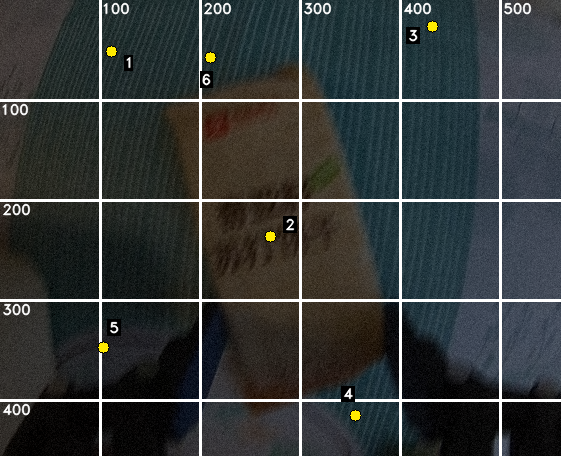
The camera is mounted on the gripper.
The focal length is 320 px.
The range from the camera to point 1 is 0.127 meters.
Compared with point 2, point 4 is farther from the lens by 0.020 meters.
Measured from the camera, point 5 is 0.131 meters away.
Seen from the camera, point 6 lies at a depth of 0.126 meters.
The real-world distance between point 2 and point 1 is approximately 0.124 meters.
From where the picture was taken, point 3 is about 0.124 meters away.
